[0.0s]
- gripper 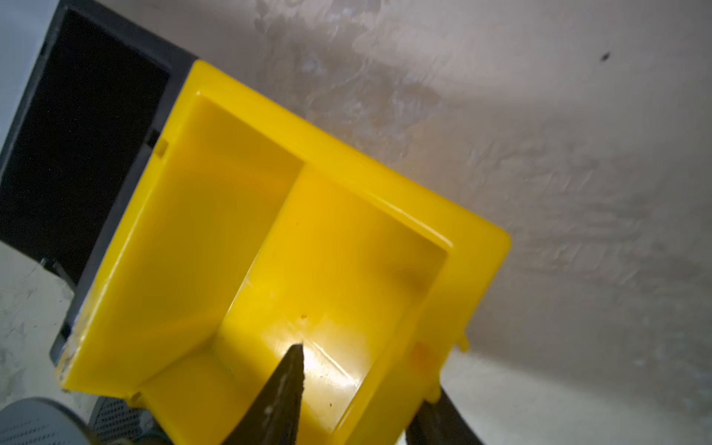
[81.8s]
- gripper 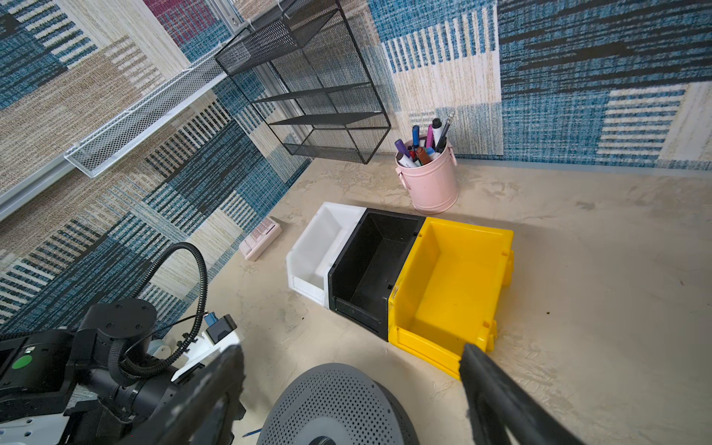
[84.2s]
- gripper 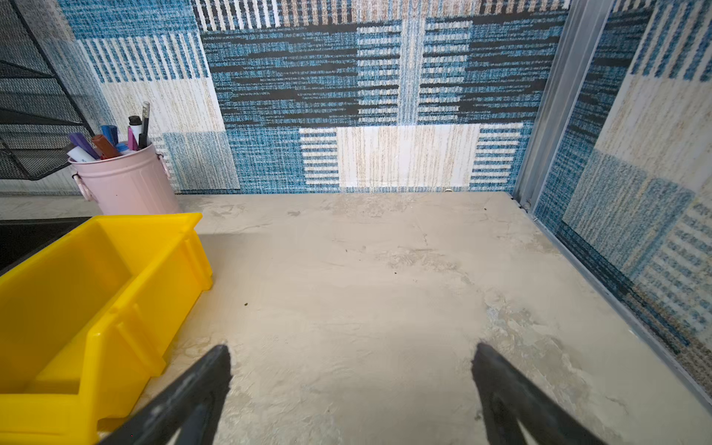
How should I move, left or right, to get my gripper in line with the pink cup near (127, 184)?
Left
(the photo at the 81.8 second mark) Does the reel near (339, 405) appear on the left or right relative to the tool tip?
Left
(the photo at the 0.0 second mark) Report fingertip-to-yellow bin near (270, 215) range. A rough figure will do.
About 97 mm
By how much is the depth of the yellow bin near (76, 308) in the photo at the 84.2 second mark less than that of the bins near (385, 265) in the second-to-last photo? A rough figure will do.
230 mm
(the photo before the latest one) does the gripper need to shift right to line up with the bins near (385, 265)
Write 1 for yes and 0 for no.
1
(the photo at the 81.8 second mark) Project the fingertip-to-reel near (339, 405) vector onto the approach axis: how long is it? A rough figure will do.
About 116 mm
